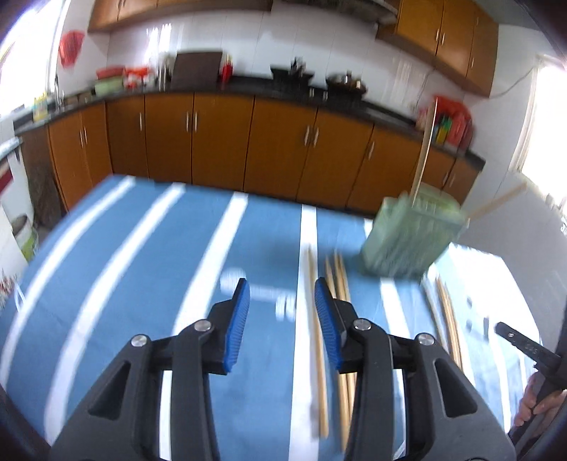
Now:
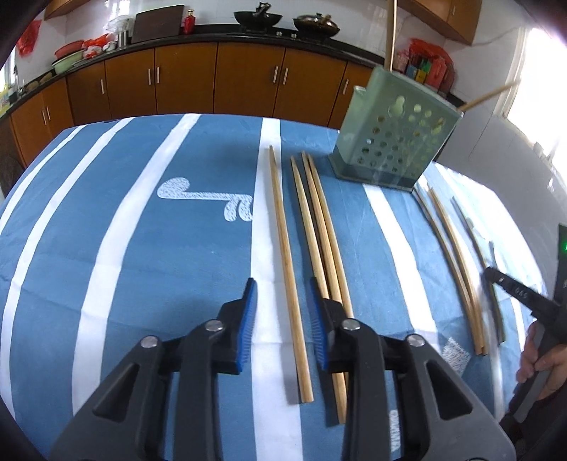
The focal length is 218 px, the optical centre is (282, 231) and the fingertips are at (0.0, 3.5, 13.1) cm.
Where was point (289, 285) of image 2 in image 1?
[319, 366]
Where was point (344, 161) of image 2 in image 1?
[368, 263]
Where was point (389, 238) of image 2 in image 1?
[394, 327]
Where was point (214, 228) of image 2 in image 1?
[268, 323]
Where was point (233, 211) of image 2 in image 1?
[282, 308]
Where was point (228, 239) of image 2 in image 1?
[278, 331]
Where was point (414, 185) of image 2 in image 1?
[422, 275]
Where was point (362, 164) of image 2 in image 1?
[382, 265]
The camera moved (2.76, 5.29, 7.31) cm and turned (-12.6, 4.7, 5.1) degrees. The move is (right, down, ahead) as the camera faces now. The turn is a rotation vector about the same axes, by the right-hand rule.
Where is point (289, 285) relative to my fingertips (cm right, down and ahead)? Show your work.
In image 1: (319, 366)
Lens distortion: too large to triangulate
Depth ≈ 15.1 cm
Right of the camera = (x − centre x) × depth ÷ focal length = (289 − 282) × 15.1 ÷ 218 = 0.5 cm
Down from the camera = (y − centre y) × depth ÷ focal length = (285 − 231) × 15.1 ÷ 218 = 3.7 cm
Offset = (right, down, depth) − fingertips = (0.5, 3.7, 15.1) − (0.0, 3.5, 13.1) = (0.5, 0.2, 2.0) cm
If I closed now, would that point be between the fingertips? no
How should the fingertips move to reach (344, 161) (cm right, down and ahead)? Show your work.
In image 1: (368, 263)
Lens distortion: too large to triangulate
Depth ≈ 24.2 cm
Right of the camera ≈ 7.3 cm
Down from the camera ≈ -8.4 cm
Offset = (right, down, depth) − fingertips = (7.3, -8.4, 24.2) − (0.0, 3.5, 13.1) = (7.3, -11.9, 11.1) cm
If I closed now, would that point be between the fingertips? no
